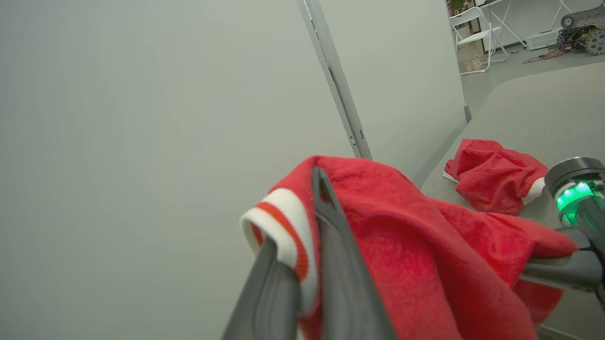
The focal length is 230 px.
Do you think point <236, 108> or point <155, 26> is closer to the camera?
Closer: point <155, 26>
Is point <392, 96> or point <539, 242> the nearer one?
Point <539, 242>, it seems.
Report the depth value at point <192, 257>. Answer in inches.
Point <192, 257> sits about 19.7 inches away.
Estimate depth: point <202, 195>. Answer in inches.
20.0 inches.
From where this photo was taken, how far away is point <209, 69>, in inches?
Roughly 19.7 inches from the viewpoint.
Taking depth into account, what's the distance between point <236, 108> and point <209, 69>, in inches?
~3.9 inches
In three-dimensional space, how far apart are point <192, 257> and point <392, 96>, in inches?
About 34.5 inches, straight-line.
